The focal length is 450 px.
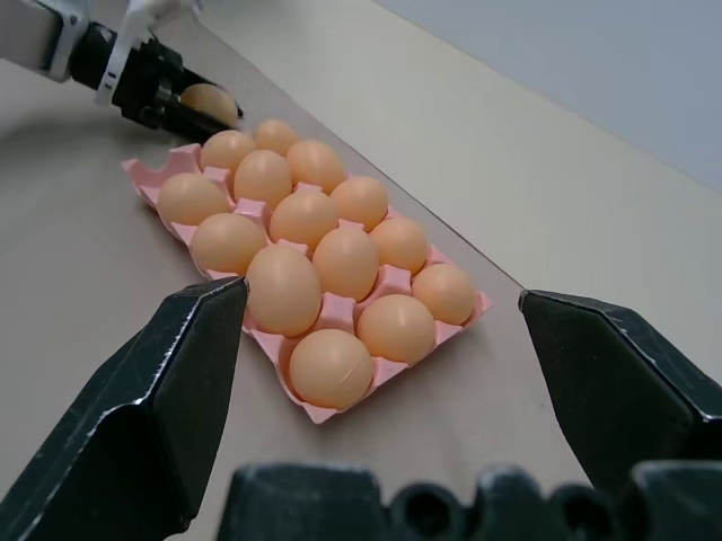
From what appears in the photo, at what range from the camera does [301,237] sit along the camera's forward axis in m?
0.272

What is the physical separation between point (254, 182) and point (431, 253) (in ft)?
0.415

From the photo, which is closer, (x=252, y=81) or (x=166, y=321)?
(x=166, y=321)

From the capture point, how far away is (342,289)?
0.254m

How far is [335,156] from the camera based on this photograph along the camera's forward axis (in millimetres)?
339

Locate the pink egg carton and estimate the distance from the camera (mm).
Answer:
[144, 173], 313 mm

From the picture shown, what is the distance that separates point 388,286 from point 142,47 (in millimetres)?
262

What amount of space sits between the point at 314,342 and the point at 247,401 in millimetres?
49

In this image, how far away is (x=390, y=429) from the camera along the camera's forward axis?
0.229m

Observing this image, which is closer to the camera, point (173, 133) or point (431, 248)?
point (431, 248)

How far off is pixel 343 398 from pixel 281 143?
21.7 centimetres

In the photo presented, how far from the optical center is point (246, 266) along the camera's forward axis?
0.251 m

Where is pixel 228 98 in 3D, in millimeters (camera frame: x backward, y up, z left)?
(-405, 155, 116)

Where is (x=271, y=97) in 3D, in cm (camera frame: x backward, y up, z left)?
(-48.4, 18.6, 9.2)

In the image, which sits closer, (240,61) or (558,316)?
(558,316)

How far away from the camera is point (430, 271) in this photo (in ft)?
0.877

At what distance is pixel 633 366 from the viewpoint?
0.215 ft

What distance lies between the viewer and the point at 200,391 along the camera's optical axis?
0.070 meters
